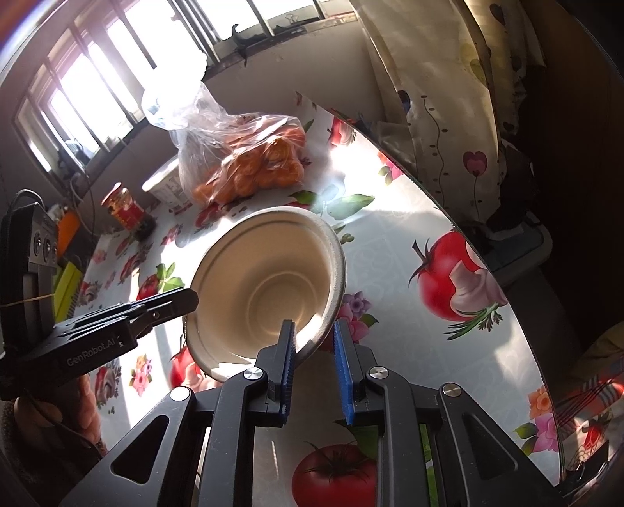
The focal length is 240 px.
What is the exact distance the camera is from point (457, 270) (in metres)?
0.148

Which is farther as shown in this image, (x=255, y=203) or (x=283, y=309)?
(x=255, y=203)

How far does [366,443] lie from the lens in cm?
11.5

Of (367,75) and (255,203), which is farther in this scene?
(367,75)

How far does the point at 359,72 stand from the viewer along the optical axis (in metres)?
0.435

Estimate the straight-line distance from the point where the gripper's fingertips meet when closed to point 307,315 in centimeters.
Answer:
4.7

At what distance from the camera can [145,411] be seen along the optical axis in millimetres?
182

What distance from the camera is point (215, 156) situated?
1.035ft

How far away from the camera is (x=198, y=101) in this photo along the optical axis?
0.643ft

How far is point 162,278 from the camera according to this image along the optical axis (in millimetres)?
307

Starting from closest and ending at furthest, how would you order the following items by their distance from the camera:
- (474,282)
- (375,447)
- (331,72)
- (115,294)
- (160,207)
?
(375,447) → (474,282) → (115,294) → (331,72) → (160,207)

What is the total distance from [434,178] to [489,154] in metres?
0.110

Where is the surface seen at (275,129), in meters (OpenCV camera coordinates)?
(-0.050, -0.186, 0.290)

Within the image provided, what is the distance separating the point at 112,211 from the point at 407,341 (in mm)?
550

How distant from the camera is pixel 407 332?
0.483 feet

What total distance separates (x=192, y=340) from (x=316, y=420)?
0.340 ft

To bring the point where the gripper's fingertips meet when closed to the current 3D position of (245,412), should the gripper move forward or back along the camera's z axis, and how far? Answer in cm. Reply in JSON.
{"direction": "back", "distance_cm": 7.0}

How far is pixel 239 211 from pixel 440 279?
0.877 feet

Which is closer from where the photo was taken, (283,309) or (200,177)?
(283,309)

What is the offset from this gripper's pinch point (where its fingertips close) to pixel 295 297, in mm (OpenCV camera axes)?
(-14, -11, 57)

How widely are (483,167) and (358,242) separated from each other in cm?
27.3

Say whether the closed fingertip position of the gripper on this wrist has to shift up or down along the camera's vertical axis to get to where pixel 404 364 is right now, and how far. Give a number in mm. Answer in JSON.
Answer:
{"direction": "down", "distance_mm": 27}

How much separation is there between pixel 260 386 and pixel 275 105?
0.581 m

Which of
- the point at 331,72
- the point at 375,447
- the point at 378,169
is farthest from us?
the point at 331,72

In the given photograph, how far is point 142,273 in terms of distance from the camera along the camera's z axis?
348mm

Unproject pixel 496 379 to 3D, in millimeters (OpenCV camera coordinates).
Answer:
(113, 70, 101)

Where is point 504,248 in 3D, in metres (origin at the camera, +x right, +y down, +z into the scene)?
(0.466, -0.041, 0.439)
